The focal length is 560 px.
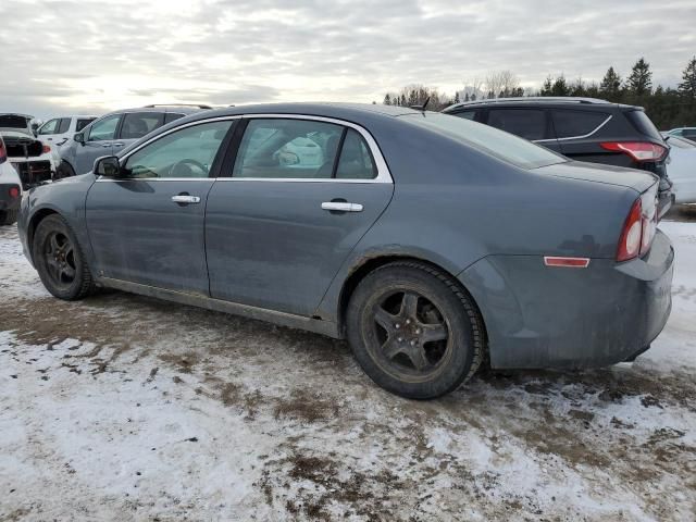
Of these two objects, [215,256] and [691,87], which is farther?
[691,87]

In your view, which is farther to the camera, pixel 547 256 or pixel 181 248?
pixel 181 248

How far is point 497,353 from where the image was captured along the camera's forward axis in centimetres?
270

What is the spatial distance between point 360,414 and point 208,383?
2.98 ft

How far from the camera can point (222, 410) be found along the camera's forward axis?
9.34 ft

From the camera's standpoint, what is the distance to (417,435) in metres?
2.64

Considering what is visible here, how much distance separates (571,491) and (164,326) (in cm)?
286

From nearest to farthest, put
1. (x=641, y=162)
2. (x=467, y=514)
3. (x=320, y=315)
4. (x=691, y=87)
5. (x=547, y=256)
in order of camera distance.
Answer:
(x=467, y=514)
(x=547, y=256)
(x=320, y=315)
(x=641, y=162)
(x=691, y=87)

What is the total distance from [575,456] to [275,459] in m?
1.33

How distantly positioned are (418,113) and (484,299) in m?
1.38

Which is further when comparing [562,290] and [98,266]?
[98,266]

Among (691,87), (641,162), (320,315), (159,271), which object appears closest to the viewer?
(320,315)

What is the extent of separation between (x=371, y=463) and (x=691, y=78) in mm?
79588

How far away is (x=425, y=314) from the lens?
293 cm

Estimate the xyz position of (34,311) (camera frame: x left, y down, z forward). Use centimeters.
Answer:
(241, 39, 431)

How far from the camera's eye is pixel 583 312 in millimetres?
2529

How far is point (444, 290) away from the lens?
2762 mm

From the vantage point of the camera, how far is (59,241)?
15.1ft

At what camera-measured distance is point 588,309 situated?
8.26 ft

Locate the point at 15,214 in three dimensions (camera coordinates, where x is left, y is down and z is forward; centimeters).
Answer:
(452, -63, 765)

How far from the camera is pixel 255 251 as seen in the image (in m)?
3.34

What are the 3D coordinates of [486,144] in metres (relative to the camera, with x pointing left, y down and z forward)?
(-0.76, -0.64, 3.09)

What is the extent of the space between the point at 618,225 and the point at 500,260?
1.70ft
